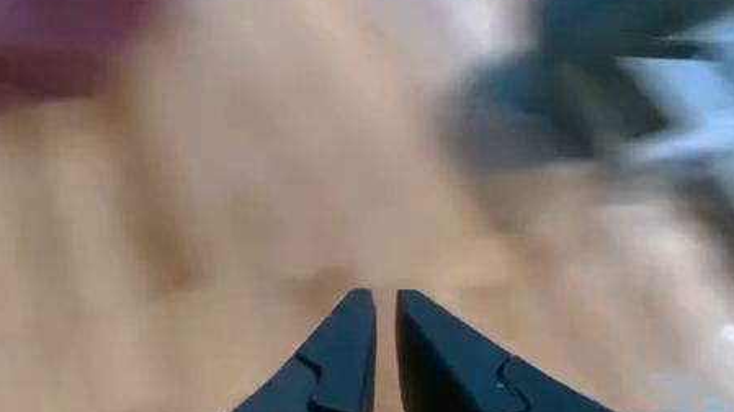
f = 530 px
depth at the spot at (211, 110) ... 13.9 in
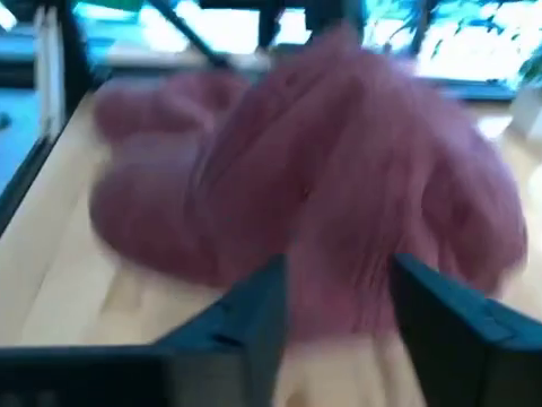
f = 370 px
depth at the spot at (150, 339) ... 11.3 in
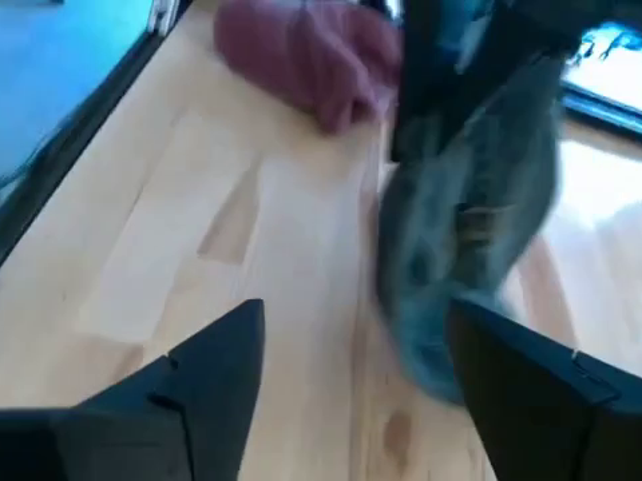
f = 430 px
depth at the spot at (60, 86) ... 13.7 in
